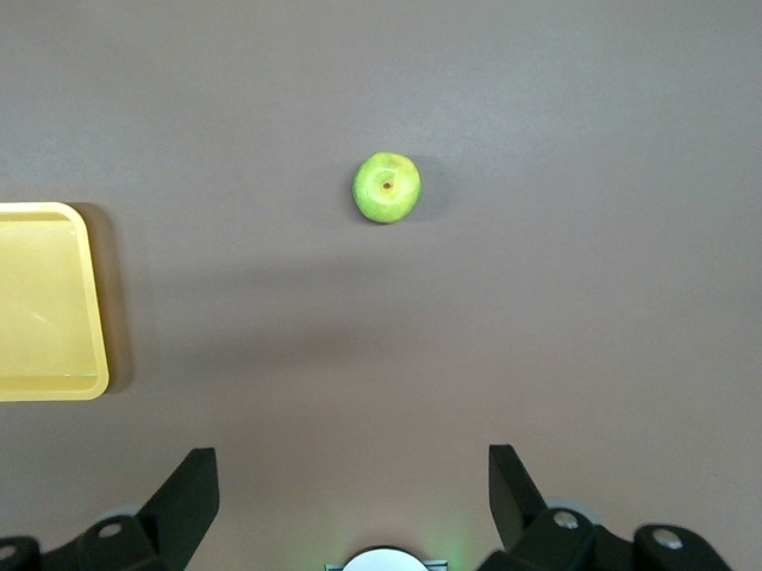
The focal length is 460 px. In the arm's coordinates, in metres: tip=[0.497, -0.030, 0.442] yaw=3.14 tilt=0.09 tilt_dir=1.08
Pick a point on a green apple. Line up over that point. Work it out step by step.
Green apple: pixel (387, 181)
Going straight down, the gripper lands at: (386, 265)
Error right in the picture ≈ 0.004 m
Error up in the picture ≈ 0.105 m
Picture right, in the arm's axes = (cos(yaw), sin(yaw)) = (cos(3.14), sin(3.14)) = (-1.000, 0.002)
Picture up, in the arm's axes = (-sin(yaw), cos(yaw)) = (-0.002, -1.000)
Move = error right × picture right + error up × picture up = 0.004 × (-1.000, 0.002) + 0.105 × (-0.002, -1.000) = (-0.004, -0.105) m
Goal = tip + move = (0.497, -0.030) + (-0.004, -0.105) = (0.493, -0.135) m
Distance to move = √((-0.004)² + (-0.105)²) = 0.105 m
Lined up to begin with (within 0.02 m)? 0.105 ≥ 0.02, so no
